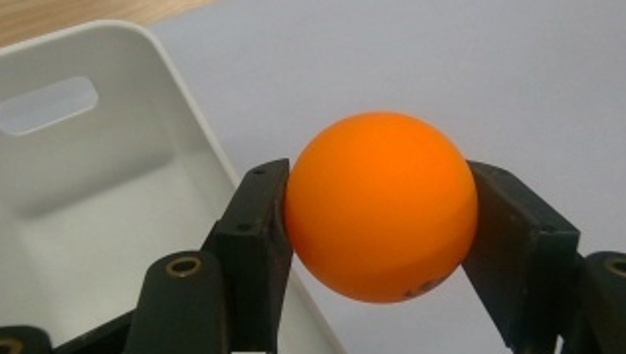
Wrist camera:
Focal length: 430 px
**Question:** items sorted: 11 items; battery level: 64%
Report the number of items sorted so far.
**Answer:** 11 items have been sorted so far.

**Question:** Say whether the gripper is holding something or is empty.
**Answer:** The gripper is closed around a ball, holding it between its two fingers.

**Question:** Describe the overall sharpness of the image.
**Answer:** Slightly soft and grainy

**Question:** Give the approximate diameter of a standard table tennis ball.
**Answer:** About 40 millimetres

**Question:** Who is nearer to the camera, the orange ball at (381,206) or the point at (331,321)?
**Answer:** The orange ball at (381,206)

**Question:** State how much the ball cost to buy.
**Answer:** I can't tell the ball's price from a photo.

